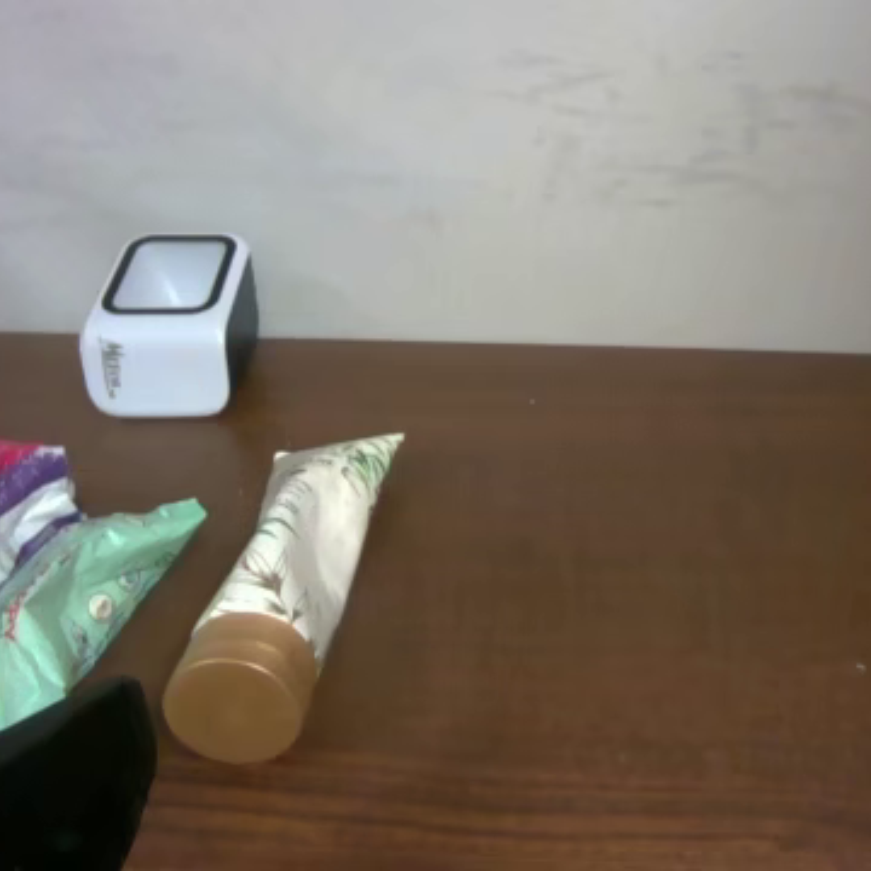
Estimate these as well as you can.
fingertip distance (the tube) - 20.7 centimetres.
the mint-green packet at [22, 654] distance along gripper axis - 14.8 centimetres.
fingertip-to-mint-green packet at [22, 654] lateral offset - Left 18.6 centimetres.
